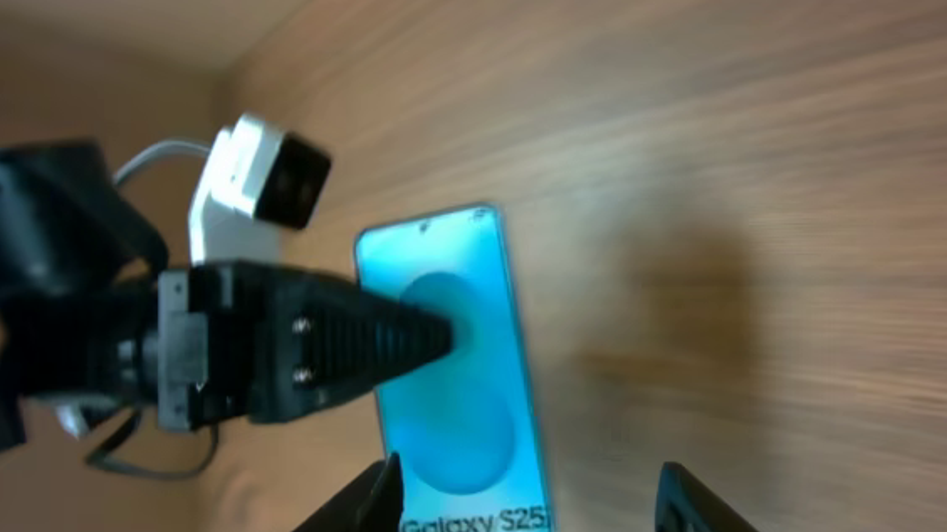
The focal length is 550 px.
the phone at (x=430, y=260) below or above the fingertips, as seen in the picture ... above
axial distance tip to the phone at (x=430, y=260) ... 144 millimetres
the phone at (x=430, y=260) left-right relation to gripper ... left
